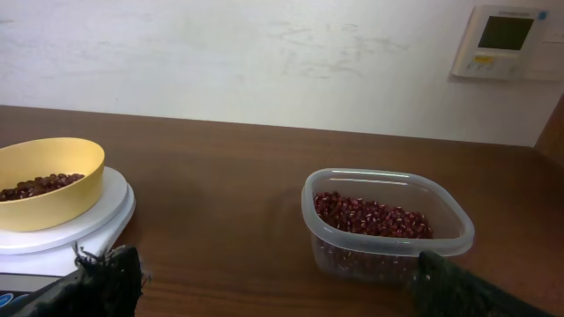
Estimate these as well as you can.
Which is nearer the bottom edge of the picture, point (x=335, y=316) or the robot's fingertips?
point (x=335, y=316)
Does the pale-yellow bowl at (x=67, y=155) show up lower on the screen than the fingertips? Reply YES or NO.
NO
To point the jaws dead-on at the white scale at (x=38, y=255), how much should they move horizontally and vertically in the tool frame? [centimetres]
left: 22.5 centimeters and down: 12.1 centimeters
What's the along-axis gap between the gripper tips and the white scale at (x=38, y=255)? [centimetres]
12.8 centimeters
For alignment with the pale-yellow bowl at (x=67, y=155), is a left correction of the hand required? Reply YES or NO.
YES
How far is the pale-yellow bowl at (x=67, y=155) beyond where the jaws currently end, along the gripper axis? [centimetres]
23.1 centimeters
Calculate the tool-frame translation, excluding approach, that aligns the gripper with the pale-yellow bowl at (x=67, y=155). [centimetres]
left: 25.1 centimeters and down: 6.5 centimeters
